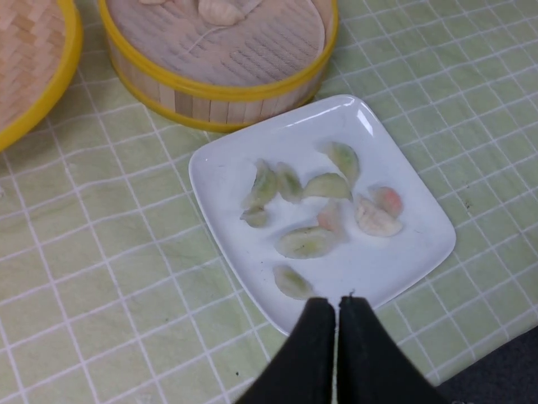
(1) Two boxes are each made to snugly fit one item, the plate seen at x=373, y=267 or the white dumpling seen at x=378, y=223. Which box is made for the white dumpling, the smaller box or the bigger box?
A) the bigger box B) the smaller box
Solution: B) the smaller box
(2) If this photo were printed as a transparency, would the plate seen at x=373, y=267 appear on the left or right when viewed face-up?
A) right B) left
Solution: A) right
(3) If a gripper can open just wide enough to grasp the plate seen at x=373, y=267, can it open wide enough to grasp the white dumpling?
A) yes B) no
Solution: A) yes
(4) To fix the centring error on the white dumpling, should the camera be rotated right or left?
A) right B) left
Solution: A) right
